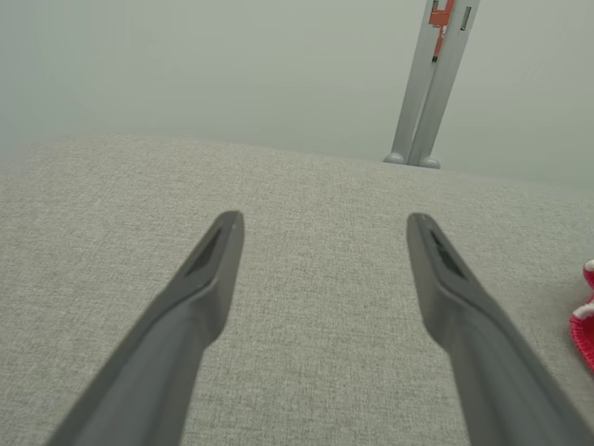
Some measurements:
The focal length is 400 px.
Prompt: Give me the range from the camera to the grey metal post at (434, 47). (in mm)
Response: 615

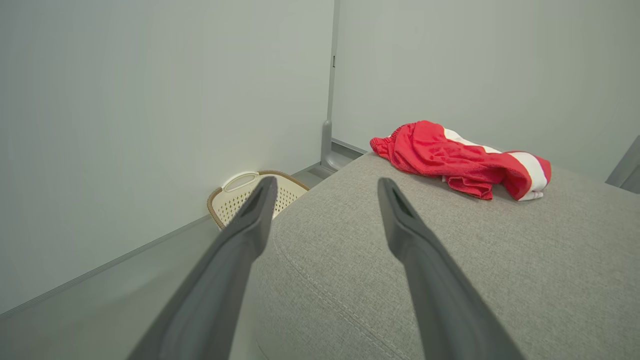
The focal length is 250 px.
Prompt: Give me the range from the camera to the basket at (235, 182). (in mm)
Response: 686

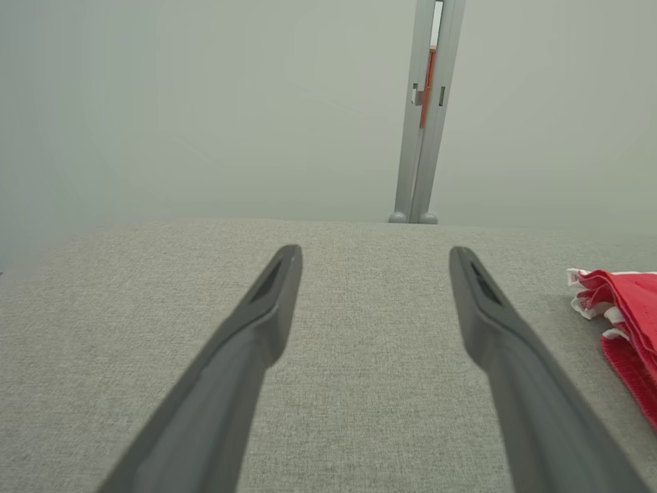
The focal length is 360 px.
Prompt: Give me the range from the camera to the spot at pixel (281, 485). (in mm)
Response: 187

